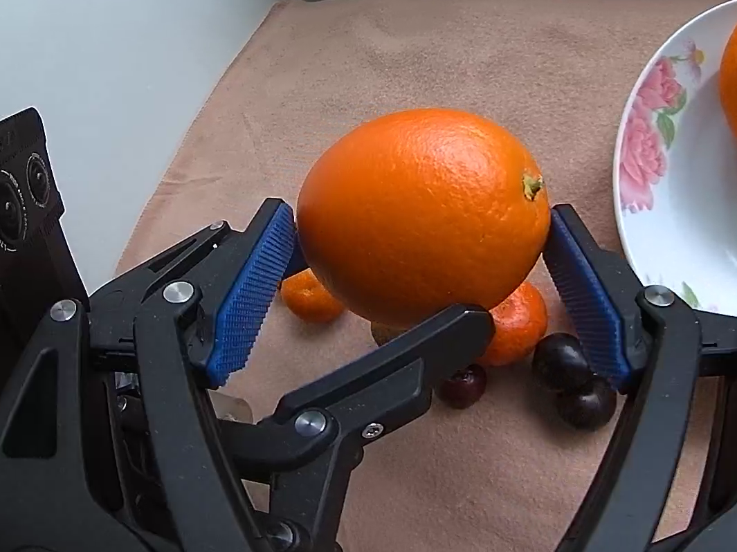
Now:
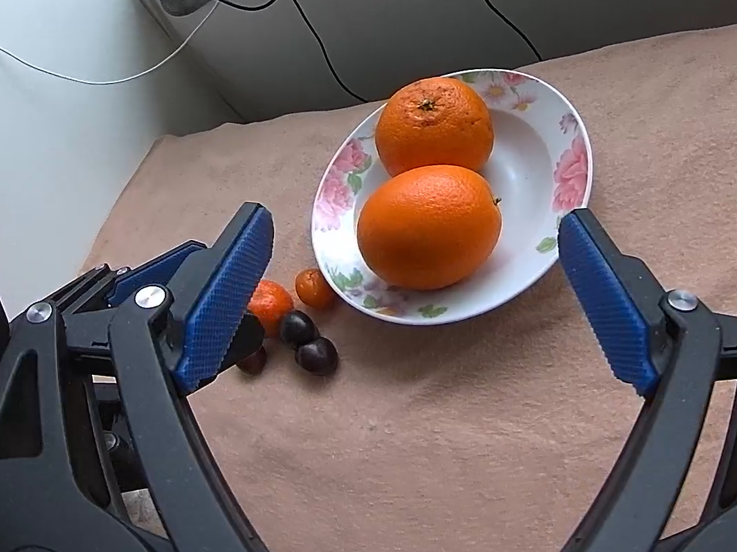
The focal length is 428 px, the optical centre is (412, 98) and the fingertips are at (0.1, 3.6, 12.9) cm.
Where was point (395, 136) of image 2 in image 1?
out of view
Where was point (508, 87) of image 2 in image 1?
out of view
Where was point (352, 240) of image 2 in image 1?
[675, 230]
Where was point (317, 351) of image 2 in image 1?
[597, 401]
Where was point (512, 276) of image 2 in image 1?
out of view
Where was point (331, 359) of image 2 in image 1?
[607, 409]
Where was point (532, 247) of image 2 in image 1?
out of view
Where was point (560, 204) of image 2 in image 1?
out of view
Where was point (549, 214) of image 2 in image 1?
out of view
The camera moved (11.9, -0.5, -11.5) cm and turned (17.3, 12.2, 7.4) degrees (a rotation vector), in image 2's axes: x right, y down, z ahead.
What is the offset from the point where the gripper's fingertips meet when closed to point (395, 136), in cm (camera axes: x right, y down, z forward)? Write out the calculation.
Match in image 1: out of view, so can't triangulate
Depth by eye ≈ 24.8 cm
Right of the camera = (x - centre x) · depth / focal length = (395 - 412) · 24.8 / 428 = -1.0 cm
Down from the camera = (y - centre y) · depth / focal length = (136 - 98) · 24.8 / 428 = 2.2 cm
Offset = (right, down, depth) - fingertips = (-1.0, 2.2, 24.8) - (0.1, 3.6, 12.9) = (-1.1, -1.4, 11.9) cm
Would the fingertips close on that exact spot? no
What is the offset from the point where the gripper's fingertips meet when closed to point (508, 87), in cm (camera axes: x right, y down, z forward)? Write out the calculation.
Match in image 1: out of view, so can't triangulate
Depth by eye ≈ 27.8 cm
Right of the camera ≈ 6.4 cm
Down from the camera ≈ -0.7 cm
Offset = (right, down, depth) - fingertips = (6.4, -0.7, 27.8) - (0.1, 3.6, 12.9) = (6.3, -4.3, 14.9) cm
Would the fingertips close on that exact spot? no
